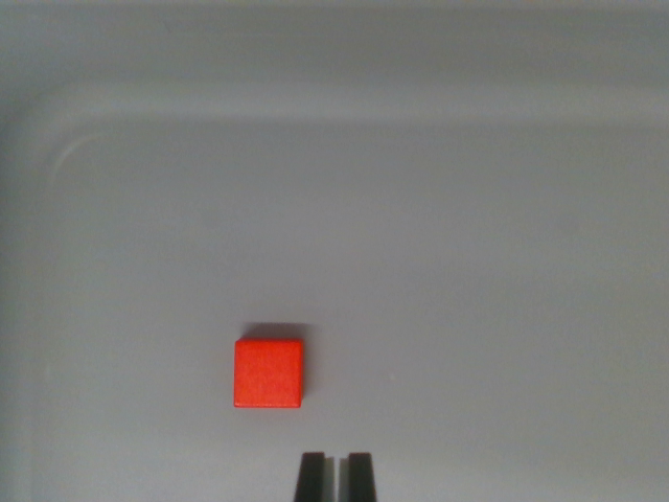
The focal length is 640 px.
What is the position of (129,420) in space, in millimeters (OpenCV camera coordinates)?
(-145, 113, 445)

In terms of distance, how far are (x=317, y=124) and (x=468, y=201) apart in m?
0.12

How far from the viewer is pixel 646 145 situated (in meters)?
0.44

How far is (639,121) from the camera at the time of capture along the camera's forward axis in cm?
43.9

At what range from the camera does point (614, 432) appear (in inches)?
17.29

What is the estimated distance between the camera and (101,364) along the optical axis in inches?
17.55

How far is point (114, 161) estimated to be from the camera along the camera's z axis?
44.6cm

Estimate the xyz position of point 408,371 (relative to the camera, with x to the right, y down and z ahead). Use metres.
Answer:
(0.048, 0.079, 0.442)

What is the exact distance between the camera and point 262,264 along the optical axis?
1.457ft

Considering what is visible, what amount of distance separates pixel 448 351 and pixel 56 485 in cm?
28.7

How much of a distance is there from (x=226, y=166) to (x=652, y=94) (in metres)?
0.29

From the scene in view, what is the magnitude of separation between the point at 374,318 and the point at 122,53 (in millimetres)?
238

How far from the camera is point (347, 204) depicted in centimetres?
44.3

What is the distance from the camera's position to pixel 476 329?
1.447 feet

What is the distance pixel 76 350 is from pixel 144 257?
0.08m

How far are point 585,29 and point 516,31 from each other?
0.132ft

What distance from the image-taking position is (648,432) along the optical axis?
439 mm

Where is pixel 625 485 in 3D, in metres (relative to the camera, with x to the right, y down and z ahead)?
(0.195, 0.155, 0.439)
